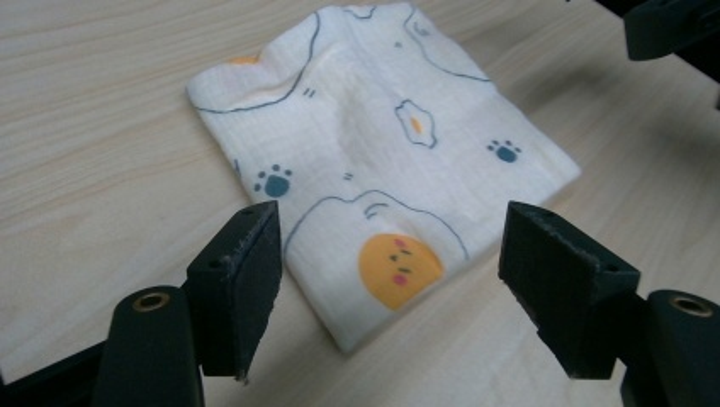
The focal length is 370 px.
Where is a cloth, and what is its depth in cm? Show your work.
Position in the image: (369, 131)
Edge pixels: (298, 26), (466, 268)
Size in the image = sqrt((466 - 298)^2 + (268 - 26)^2) = 295 px
True size: about 14.1 cm
Depth = focal length * true size / size in the image = 370 * 14.1 / 295 = 17.7 cm
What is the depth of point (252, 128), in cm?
16.6
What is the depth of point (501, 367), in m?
0.149
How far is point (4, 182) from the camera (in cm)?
14.4
